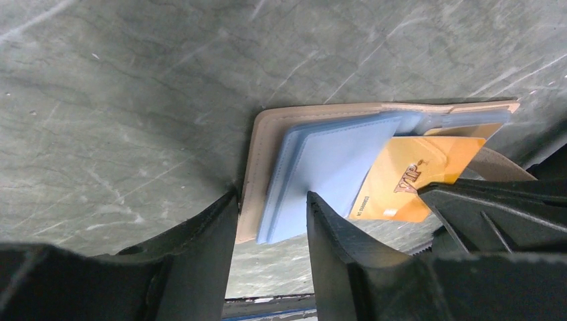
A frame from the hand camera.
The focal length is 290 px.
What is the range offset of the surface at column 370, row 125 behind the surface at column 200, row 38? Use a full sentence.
The distance from the camera to the surface at column 370, row 125 exceeds that to the surface at column 200, row 38 by 4.7 centimetres.

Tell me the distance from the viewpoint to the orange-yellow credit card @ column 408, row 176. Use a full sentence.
The scene depth at the orange-yellow credit card @ column 408, row 176 is 17.1 centimetres.

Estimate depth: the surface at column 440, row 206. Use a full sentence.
The camera is separated from the surface at column 440, row 206 by 18.1 centimetres.

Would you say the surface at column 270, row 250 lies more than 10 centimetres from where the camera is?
Yes.

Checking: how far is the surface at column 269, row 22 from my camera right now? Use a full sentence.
Looking through the camera, the surface at column 269, row 22 is about 8.5 centimetres away.

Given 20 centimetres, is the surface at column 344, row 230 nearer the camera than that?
Yes.

